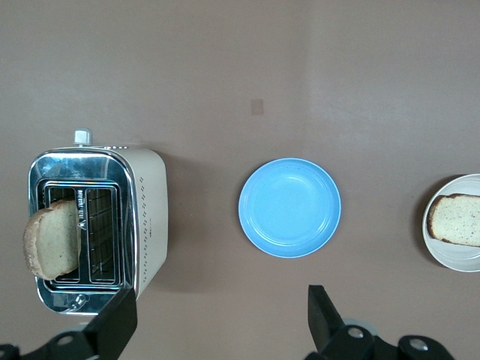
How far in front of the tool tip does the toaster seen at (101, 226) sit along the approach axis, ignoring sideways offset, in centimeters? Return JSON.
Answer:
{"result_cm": 27.0}
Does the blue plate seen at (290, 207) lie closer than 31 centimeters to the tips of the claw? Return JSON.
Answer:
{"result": false}
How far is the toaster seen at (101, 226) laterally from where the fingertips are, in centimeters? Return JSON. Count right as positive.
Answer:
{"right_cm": -20.2}
